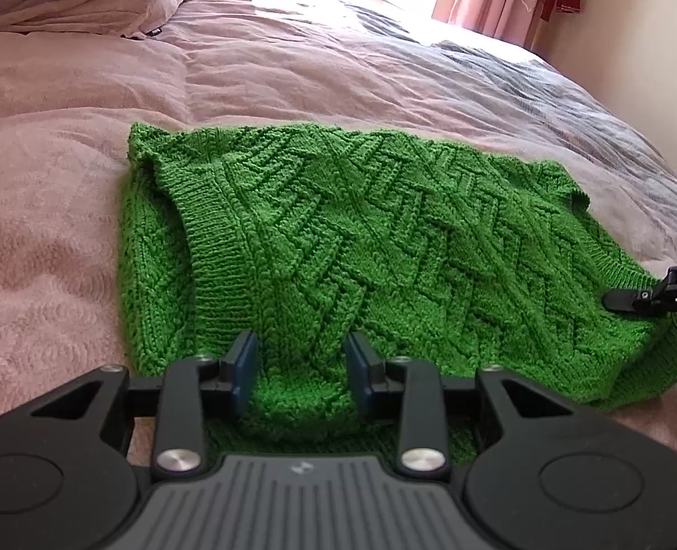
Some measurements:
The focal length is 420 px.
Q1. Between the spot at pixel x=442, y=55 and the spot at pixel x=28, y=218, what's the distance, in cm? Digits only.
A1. 84.7

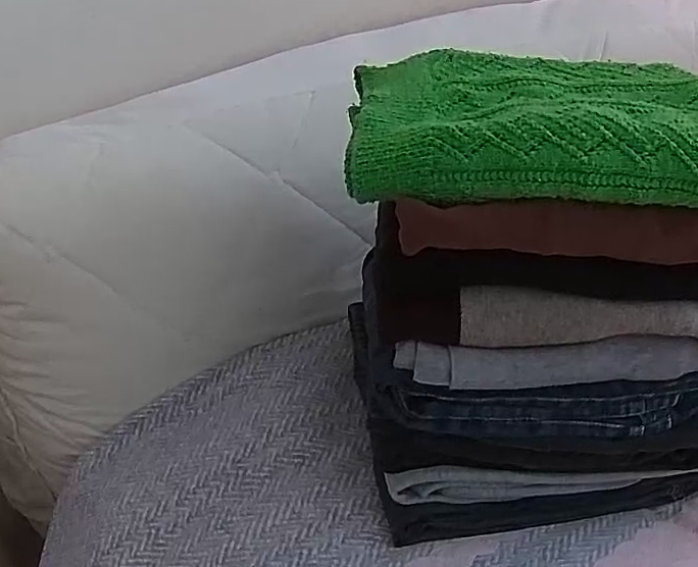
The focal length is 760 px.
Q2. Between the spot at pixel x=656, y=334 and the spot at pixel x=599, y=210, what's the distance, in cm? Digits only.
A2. 10.4

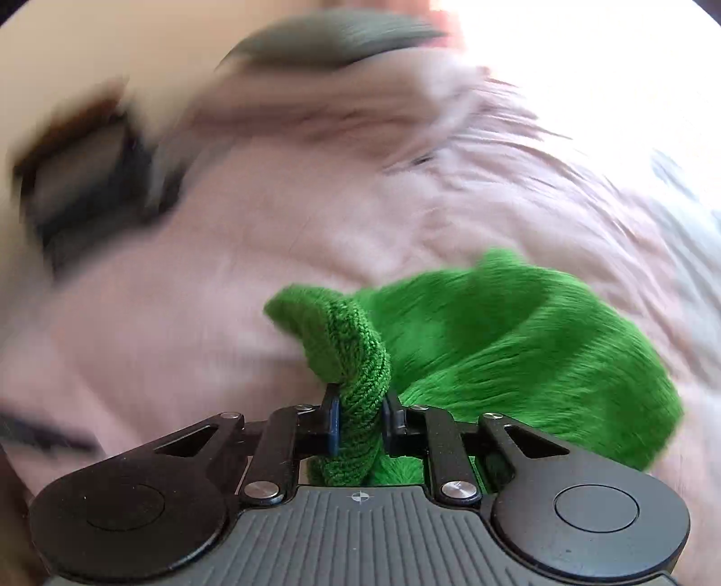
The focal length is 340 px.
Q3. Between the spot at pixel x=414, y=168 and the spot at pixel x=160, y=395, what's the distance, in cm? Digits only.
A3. 48.6

